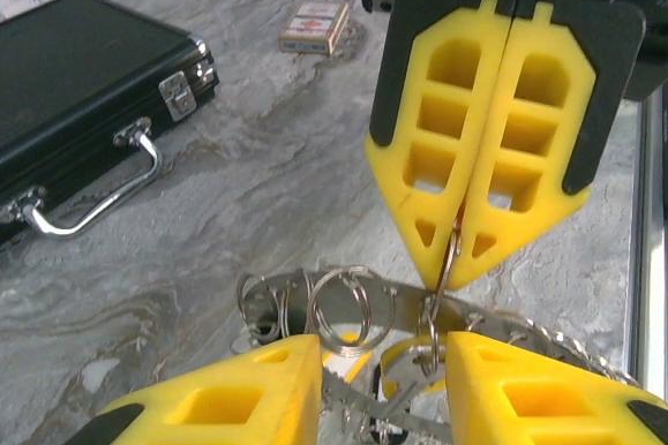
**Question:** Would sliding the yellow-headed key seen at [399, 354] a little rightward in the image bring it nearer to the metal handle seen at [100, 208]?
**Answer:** No

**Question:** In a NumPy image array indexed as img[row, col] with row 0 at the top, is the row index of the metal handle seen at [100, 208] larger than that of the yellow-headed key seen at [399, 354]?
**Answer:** No

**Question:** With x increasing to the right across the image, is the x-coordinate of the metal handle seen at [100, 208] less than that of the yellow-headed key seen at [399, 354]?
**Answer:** Yes

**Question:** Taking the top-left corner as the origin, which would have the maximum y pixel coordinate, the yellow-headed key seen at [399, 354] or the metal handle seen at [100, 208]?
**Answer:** The yellow-headed key

